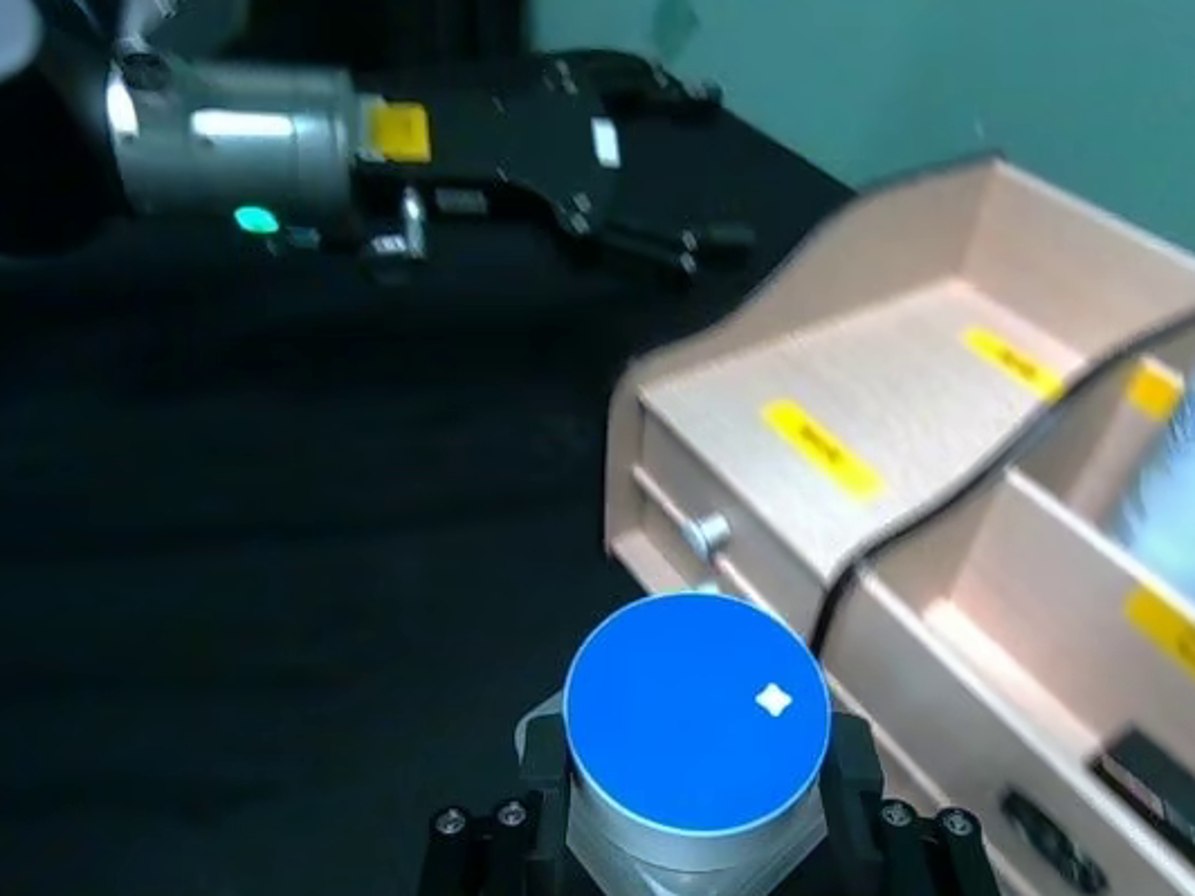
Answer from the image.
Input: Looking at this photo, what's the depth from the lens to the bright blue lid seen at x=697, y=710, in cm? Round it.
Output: Its depth is about 16cm.
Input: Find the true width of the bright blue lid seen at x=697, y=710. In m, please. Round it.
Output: 0.05m
